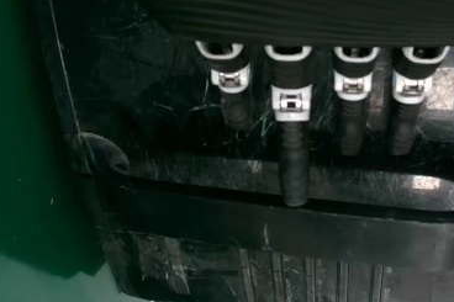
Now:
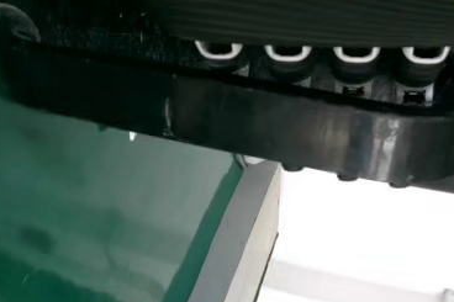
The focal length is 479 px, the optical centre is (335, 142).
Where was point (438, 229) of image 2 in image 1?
out of view
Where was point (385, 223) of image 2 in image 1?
out of view
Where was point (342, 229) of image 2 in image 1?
out of view
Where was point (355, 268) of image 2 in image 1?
out of view
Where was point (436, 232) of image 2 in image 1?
out of view
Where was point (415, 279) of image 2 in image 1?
out of view
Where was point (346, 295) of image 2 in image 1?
out of view
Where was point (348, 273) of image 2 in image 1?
out of view
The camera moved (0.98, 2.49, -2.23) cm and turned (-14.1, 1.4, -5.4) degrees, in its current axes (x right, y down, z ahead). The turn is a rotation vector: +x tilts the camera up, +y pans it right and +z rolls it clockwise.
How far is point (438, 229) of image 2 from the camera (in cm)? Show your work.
Same point in image 1: out of view, so can't triangulate
Depth by eye: about 91.6 cm
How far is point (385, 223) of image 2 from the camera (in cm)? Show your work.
Same point in image 1: out of view, so can't triangulate
Depth by eye: about 94.1 cm
